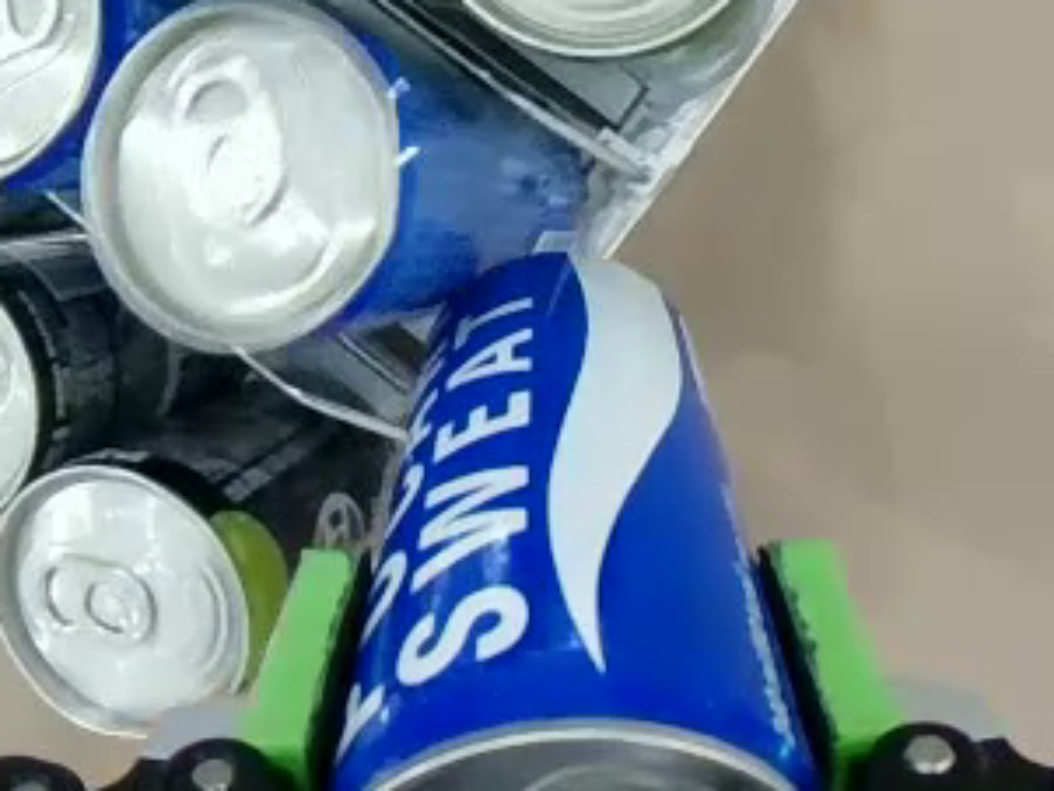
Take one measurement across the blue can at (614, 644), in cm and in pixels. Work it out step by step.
Physical size ≈ 4.4 cm
Edges: (355, 644), (779, 644)
Apparent size = 779 - 355 = 424 px
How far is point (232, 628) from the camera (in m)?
0.205
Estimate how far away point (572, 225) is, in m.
0.296
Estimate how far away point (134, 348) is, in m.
0.242
